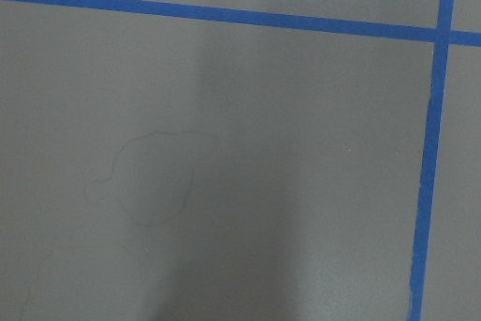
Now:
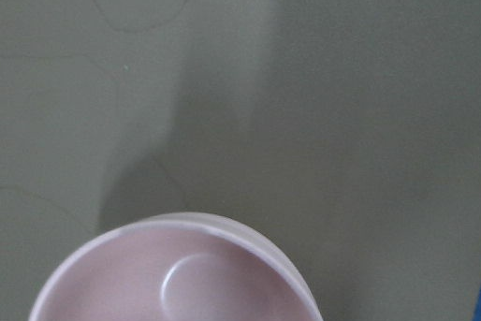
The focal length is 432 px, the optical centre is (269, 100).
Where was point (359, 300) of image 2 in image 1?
out of view
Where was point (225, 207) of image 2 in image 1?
out of view
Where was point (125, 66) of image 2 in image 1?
[146, 250]
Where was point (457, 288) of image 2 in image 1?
out of view
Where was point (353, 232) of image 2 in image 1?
out of view
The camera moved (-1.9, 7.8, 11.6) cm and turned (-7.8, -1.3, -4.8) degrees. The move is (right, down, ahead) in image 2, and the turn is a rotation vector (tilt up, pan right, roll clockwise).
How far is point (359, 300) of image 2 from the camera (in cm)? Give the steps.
Match in image 1: out of view, so can't triangulate
Estimated depth: about 22.0 cm
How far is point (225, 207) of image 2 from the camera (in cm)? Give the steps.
Match in image 1: out of view, so can't triangulate
Estimated depth: about 22.5 cm
